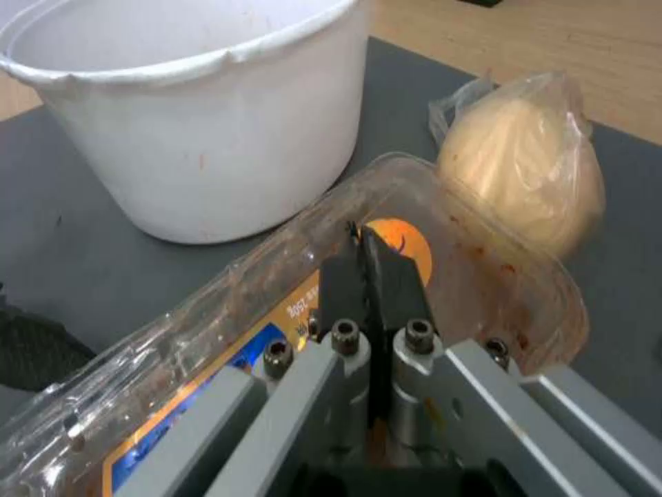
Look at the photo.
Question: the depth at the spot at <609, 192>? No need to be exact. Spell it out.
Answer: Two hundred three millimetres.

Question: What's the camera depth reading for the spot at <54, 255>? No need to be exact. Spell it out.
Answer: Two hundred twenty-one millimetres.

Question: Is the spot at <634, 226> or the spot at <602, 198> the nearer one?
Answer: The spot at <602, 198>.

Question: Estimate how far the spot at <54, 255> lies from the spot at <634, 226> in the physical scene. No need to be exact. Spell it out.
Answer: Three hundred fifty-seven millimetres.

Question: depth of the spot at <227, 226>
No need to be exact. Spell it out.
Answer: Two hundred two millimetres.

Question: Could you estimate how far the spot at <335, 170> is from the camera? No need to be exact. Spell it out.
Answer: Two hundred thirty-one millimetres.

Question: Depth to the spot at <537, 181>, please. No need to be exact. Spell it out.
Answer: One hundred forty-seven millimetres.

